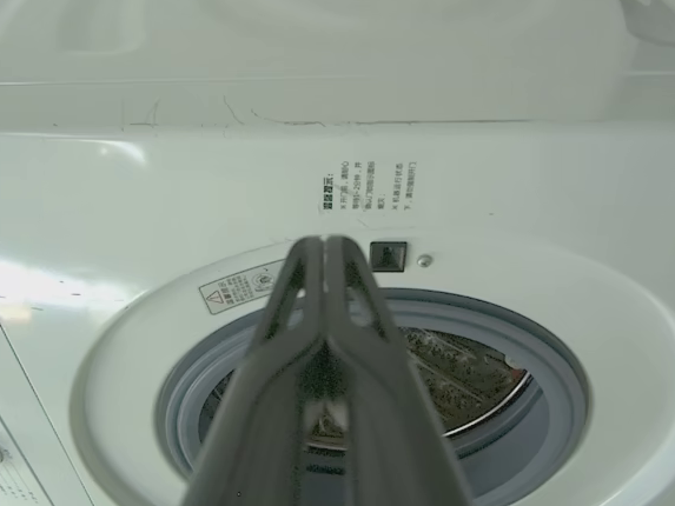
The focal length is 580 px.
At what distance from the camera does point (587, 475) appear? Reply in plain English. From the viewpoint of this photo, point (587, 475) is 0.54 m away.
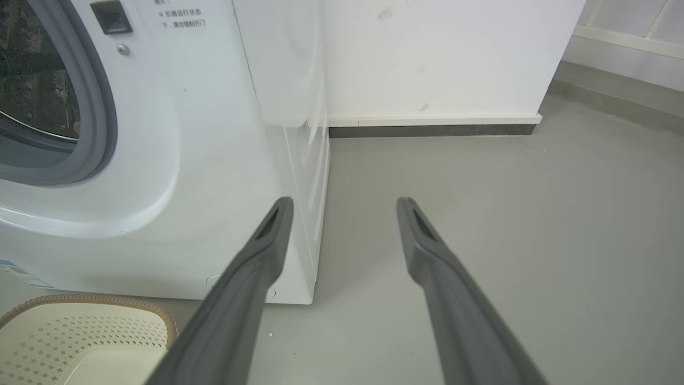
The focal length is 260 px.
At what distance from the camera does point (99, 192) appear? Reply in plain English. From the viewpoint of this photo, point (99, 192) is 0.33 m away.
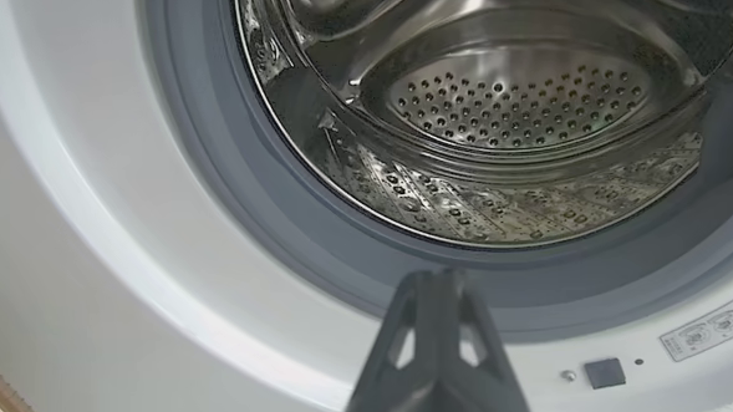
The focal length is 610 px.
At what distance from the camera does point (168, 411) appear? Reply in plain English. From the viewpoint of this photo, point (168, 411) is 0.46 m away.
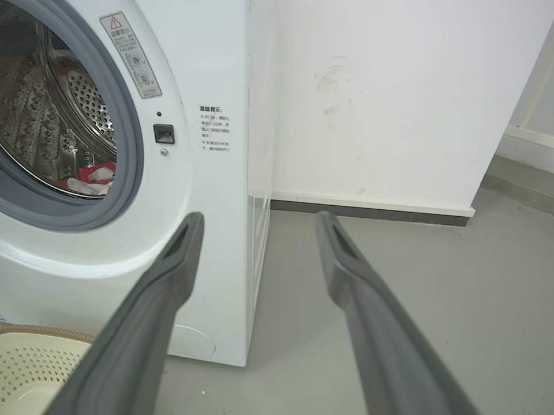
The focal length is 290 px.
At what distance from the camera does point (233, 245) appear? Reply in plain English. From the viewpoint of this photo, point (233, 245) is 0.38 m away.
